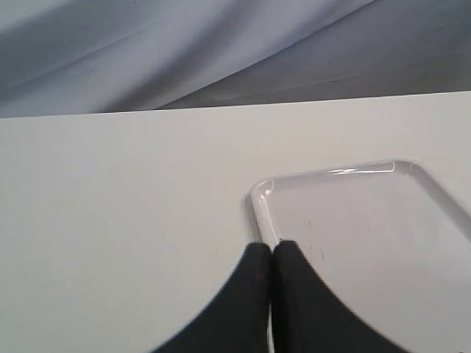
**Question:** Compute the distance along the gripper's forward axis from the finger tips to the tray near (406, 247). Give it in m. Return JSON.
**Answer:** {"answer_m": 0.242}

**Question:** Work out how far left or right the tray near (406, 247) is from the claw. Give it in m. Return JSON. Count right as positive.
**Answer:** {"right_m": 0.118}

